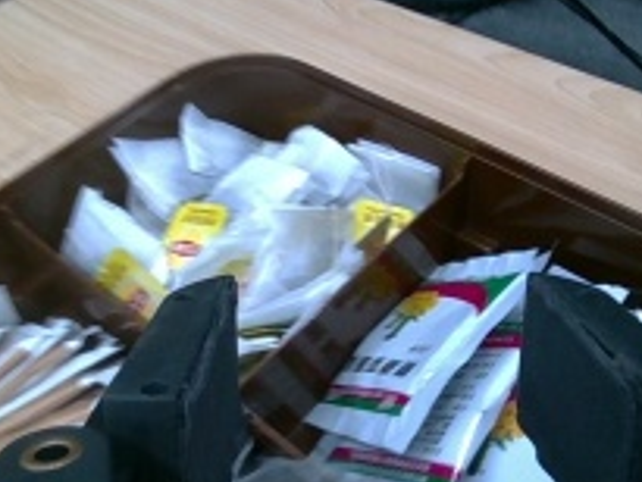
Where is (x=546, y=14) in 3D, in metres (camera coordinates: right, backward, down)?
(0.546, -1.673, -0.548)

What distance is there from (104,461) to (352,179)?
0.208m

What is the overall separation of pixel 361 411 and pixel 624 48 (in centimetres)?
157.1

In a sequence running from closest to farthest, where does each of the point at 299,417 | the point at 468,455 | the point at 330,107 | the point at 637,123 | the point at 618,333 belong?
the point at 618,333 < the point at 468,455 < the point at 299,417 < the point at 330,107 < the point at 637,123

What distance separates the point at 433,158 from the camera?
26.1 cm

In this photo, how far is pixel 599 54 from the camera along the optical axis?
1543 millimetres

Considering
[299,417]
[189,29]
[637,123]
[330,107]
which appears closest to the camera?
[299,417]

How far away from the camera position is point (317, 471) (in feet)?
0.570

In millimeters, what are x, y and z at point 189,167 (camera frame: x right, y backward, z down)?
(-53, -279, -30)

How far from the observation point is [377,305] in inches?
9.44

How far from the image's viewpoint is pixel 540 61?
15.00 inches

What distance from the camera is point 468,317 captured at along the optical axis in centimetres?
20.9

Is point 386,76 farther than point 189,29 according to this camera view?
No

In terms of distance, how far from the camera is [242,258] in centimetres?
23.4

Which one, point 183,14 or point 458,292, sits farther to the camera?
point 183,14

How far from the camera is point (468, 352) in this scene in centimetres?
19.7

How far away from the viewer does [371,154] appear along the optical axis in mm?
272

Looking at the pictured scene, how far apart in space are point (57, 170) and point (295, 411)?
0.441 feet

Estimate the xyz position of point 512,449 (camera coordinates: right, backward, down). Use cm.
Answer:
(5.4, -18.9, 5.9)

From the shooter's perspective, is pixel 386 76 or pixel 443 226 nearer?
pixel 443 226

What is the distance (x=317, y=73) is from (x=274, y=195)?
2.60 inches

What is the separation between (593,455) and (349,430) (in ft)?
0.434

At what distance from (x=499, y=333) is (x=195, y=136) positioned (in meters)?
0.153
